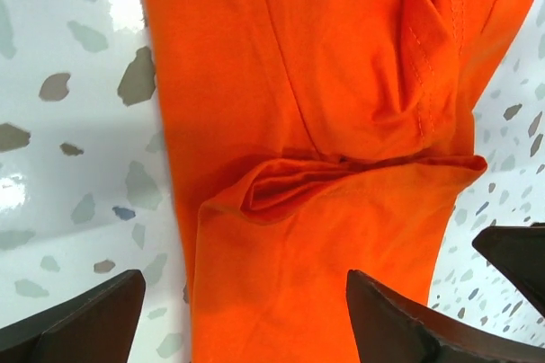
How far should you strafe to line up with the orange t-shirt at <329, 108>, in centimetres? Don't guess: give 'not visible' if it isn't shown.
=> right: 4.2 cm
